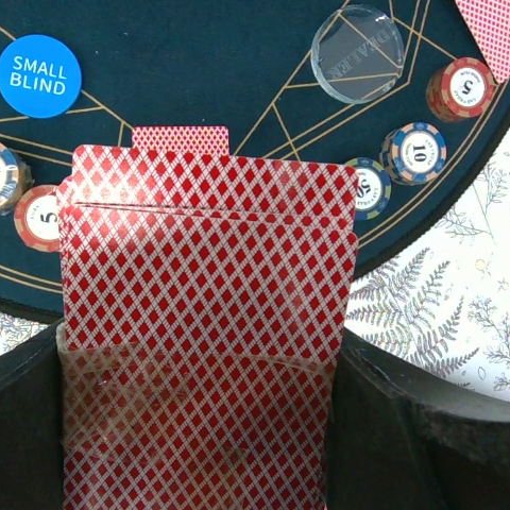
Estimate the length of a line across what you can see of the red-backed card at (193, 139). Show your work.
Real size ≈ 6.2 cm
Edge pixels: (132, 138), (227, 140)
Apparent size = √((227 − 132)² + (140 − 138)²) = 95 px
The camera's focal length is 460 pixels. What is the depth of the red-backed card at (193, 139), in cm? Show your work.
Distance from the camera = focal length × real size / apparent size = 460 × 6.2 / 95 = 30.0 cm
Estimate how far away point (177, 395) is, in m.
0.106
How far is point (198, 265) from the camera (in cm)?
10.2
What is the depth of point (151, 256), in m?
0.101
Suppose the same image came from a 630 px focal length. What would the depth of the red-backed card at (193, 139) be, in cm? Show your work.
Distance from the camera = focal length × real size / apparent size = 630 × 6.2 / 95 = 41.1 cm
